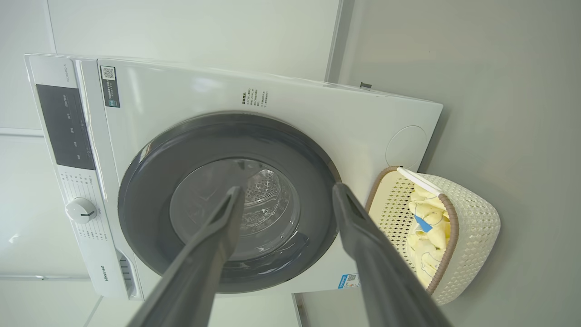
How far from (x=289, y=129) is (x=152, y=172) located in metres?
0.26

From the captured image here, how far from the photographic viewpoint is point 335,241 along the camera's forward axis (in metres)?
0.62

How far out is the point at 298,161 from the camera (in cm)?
45.9

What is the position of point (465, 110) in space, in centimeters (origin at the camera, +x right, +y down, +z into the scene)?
(38.7, -11.3, 48.5)

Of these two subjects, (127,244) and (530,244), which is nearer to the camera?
(530,244)

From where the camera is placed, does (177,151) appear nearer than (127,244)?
Yes

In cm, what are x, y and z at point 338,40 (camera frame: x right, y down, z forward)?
(23.0, -56.2, 103.3)

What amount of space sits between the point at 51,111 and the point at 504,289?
874 mm

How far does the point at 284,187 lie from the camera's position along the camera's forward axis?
547 mm

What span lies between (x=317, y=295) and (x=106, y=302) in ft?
3.88

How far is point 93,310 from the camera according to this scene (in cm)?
120.8

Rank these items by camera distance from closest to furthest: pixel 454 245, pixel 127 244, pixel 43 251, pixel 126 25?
pixel 454 245, pixel 127 244, pixel 126 25, pixel 43 251

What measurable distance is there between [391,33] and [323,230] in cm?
68.8

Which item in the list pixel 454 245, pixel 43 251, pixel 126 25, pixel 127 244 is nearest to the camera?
pixel 454 245

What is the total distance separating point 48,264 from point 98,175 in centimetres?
134.0

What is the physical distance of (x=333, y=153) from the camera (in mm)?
501

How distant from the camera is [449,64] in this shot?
1.743 ft

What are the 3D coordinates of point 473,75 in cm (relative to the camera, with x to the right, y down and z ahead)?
(39.6, -18.7, 47.1)

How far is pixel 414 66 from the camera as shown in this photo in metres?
0.64

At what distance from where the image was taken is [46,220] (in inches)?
42.69

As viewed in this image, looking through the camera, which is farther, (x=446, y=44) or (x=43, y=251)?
(x=43, y=251)

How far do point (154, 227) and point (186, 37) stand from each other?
78.0cm

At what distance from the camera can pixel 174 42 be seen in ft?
2.96
